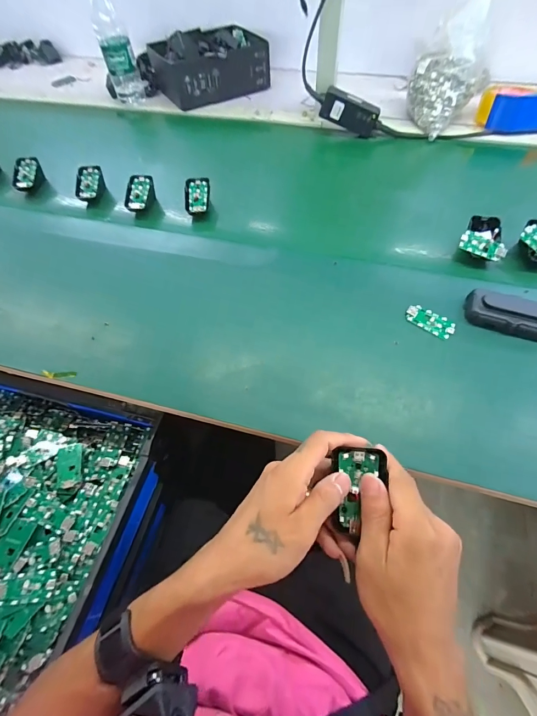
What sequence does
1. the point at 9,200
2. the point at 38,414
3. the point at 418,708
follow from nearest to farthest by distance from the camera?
the point at 418,708 → the point at 38,414 → the point at 9,200

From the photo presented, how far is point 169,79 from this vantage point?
33.03 inches

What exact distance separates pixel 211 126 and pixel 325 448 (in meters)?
0.861

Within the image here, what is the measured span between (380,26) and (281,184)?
1.444 ft

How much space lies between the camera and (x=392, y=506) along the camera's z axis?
0.857 feet

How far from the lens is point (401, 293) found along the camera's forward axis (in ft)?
1.698

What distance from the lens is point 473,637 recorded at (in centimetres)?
86.8

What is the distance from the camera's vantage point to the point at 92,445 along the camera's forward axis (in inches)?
20.80

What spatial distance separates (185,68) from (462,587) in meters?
1.430

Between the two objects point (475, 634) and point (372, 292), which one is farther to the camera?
point (475, 634)

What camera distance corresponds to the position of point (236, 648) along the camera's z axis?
0.385m

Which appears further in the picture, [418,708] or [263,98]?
[263,98]

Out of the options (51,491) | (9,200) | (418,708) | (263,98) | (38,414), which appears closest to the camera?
(418,708)

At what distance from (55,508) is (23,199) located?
2.001 ft

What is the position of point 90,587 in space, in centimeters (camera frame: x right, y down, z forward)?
(-20.1, 25.9, 39.9)

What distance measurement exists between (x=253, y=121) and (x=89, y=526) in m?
0.862

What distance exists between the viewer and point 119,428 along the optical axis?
534mm

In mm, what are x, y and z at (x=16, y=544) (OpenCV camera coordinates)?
(-307, 228, 432)

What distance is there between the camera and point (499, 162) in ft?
2.561

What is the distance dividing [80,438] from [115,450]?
0.066 m

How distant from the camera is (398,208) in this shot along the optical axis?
2.794 ft

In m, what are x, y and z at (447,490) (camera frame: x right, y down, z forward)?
(0.515, 0.379, 1.015)
